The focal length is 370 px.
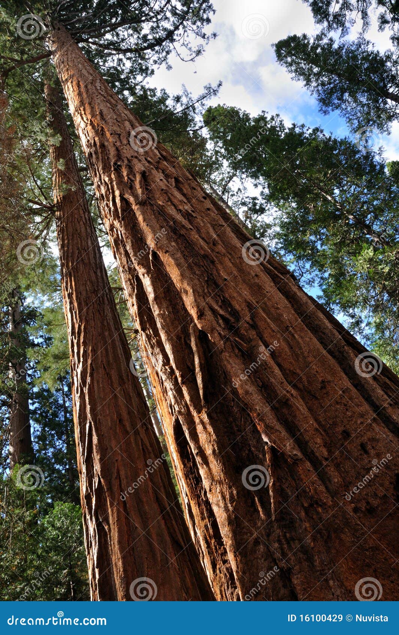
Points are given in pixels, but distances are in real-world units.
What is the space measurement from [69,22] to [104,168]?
497 cm

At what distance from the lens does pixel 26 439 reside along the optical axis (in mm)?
13000

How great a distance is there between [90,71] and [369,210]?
20.1ft

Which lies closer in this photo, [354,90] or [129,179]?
[129,179]

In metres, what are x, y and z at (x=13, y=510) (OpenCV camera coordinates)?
(-2.72, 2.82, 5.40)

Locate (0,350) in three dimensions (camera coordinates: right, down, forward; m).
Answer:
(-4.62, 0.77, 8.55)

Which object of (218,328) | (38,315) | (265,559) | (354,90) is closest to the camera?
(265,559)

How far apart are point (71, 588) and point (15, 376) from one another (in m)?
5.85

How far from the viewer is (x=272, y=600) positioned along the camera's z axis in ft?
3.18

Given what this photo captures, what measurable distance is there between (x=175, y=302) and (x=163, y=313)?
7cm

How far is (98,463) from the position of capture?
2.56m

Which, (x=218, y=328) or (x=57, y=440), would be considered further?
(x=57, y=440)

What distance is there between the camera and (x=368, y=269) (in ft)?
21.3

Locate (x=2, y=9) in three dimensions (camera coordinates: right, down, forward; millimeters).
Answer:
(-2870, -4486, 5375)

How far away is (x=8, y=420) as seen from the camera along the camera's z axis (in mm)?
9875

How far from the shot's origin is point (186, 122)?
736 cm

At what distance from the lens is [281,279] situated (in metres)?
1.72

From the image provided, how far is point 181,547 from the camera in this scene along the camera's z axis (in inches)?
89.7

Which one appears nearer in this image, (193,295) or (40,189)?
(193,295)

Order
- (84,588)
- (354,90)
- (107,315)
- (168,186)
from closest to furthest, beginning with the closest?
(168,186) < (107,315) < (84,588) < (354,90)

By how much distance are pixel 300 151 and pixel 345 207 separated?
2002 mm

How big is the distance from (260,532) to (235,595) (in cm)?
21

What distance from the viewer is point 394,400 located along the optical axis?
1304 mm
